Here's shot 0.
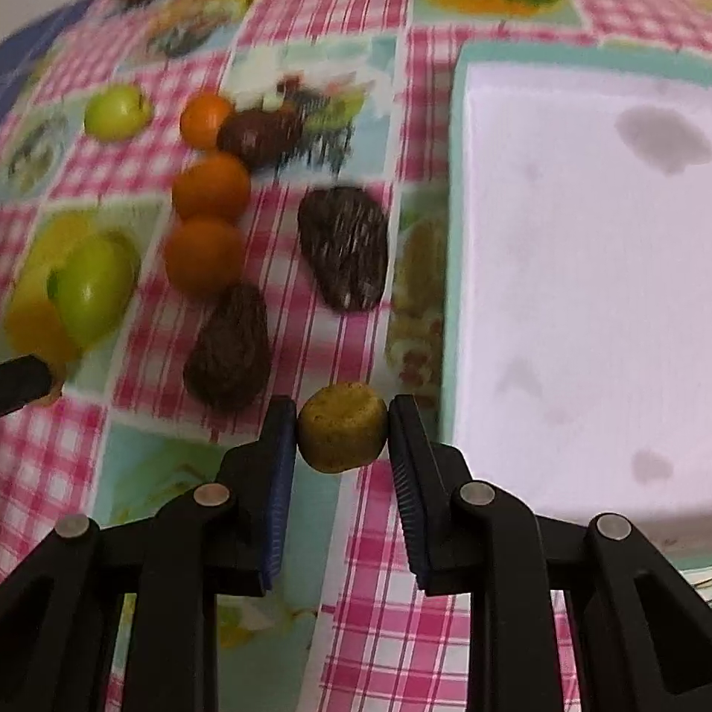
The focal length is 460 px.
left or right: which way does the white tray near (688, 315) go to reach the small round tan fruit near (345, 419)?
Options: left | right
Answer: left
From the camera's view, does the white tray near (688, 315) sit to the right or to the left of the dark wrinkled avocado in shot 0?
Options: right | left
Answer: right
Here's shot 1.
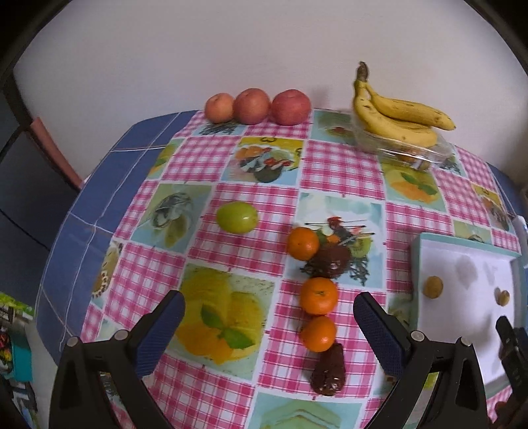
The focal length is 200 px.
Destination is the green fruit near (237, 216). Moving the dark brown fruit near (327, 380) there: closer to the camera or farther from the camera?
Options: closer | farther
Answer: farther
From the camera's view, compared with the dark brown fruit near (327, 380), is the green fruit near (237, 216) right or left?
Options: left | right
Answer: left
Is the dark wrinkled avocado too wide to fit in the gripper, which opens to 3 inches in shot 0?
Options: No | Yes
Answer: No
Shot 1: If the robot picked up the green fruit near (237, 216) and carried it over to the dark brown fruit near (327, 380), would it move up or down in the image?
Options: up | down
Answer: down
